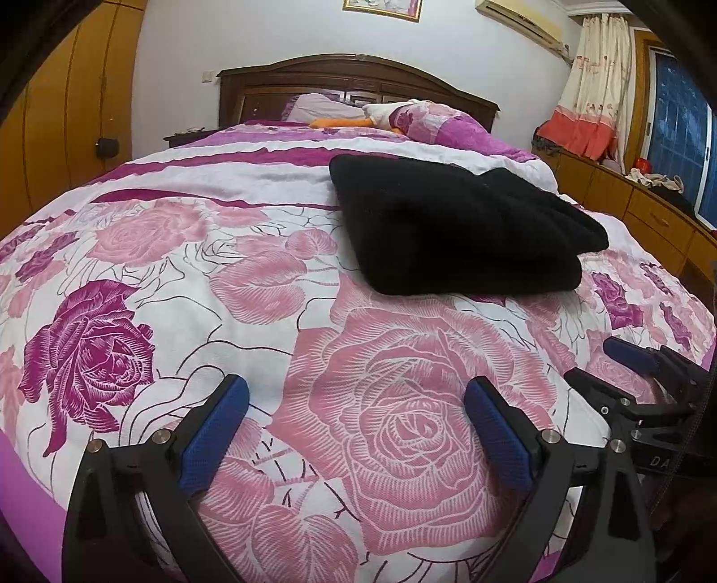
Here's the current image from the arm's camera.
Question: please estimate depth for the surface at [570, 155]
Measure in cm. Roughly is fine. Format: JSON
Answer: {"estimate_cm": 143}

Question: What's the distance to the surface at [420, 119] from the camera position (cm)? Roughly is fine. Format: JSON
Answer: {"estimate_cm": 95}

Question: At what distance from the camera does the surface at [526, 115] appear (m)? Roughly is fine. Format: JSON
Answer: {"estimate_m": 1.67}

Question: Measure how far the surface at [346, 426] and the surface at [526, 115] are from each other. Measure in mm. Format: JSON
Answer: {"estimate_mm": 2720}

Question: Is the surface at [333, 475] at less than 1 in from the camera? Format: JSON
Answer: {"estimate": false}

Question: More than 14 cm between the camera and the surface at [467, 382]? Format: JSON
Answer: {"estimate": false}

